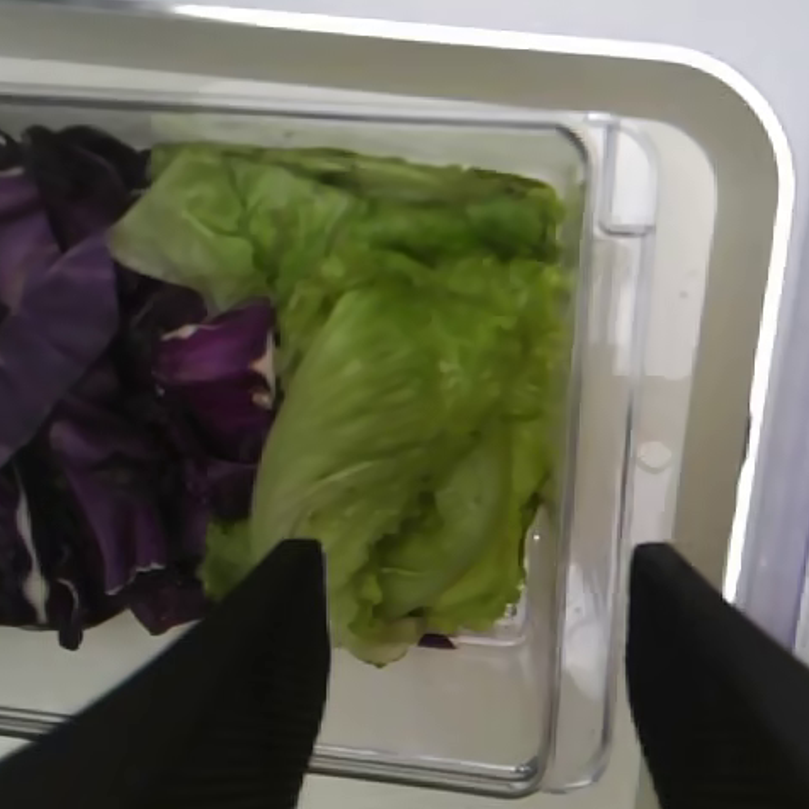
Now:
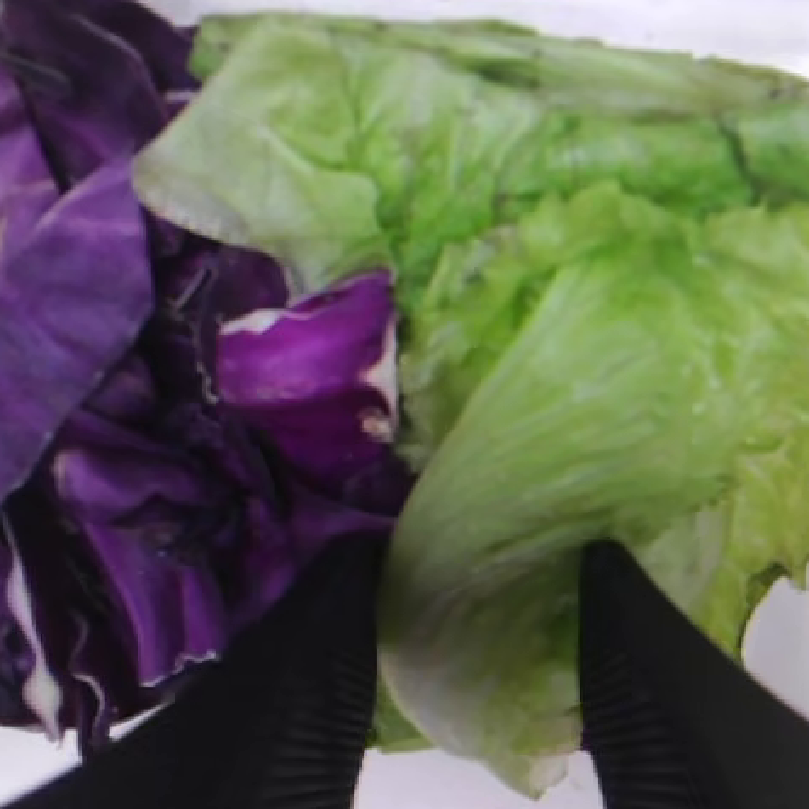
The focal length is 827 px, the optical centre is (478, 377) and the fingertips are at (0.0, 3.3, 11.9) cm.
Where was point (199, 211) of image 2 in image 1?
[149, 262]
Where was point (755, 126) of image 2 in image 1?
[475, 210]
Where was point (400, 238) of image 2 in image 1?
[272, 277]
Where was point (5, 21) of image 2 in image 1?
[31, 148]
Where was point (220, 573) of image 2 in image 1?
[163, 511]
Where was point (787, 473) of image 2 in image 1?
[539, 433]
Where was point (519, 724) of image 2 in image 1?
[353, 611]
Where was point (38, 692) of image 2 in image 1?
[32, 587]
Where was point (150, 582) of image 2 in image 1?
[112, 512]
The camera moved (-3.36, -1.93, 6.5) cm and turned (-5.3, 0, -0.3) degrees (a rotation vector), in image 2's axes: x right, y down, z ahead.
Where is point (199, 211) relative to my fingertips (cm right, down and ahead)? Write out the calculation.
Same point in image 1: (149, 262)
Lens distortion: small
Corrected for the turn = (149, 262) rotated by (5.3, 0, 0.3) degrees = (144, 181)
Shift in x = 144 - 199 = -55 px
Pixels from centre = 144 - 478 = -334 px
Depth = (focal length · move right - pixels from centre · move ahead) / shift = (827 · (-3.36) - (-334) · 6.5) / (-55) = (-2778.72 - (-2171)) / (-55) = -607.72 / (-55) = 11.0 cm
Right of the camera = (x - centre x) · depth / focal length = (199 - 478) · 11.0 / 827 = -3.7 cm
Down from the camera = (y - centre y) · depth / focal length = (211 - 377) · 11.0 / 827 = -2.2 cm
Offset = (right, down, depth) - fingertips = (-3.7, -2.2, 11.0) - (0.0, 3.3, 11.9) = (-3.7, -5.5, -0.9) cm
Is that point where the fingertips would close? no
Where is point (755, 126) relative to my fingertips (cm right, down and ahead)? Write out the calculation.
Same point in image 1: (475, 210)
Lens distortion: small
Corrected for the turn = (475, 210) rotated by (5.3, 0, 0.3) degrees = (476, 129)
Shift in x = 476 - 755 = -279 px
Pixels from centre = 476 - 478 = -2 px
Depth = (focal length · move right - pixels from centre · move ahead) / shift = (827 · (-3.36) - (-2) · 6.5) / (-279) = (-2778.72 - (-13)) / (-279) = -2765.72 / (-279) = 9.9 cm
Right of the camera = (x - centre x) · depth / focal length = (755 - 478) · 9.9 / 827 = 3.3 cm
Down from the camera = (y - centre y) · depth / focal length = (126 - 377) · 9.9 / 827 = -3.0 cm
Offset = (right, down, depth) - fingertips = (3.3, -3.0, 9.9) - (0.0, 3.3, 11.9) = (3.3, -6.3, -2.0) cm
Is that point where the fingertips would close? no
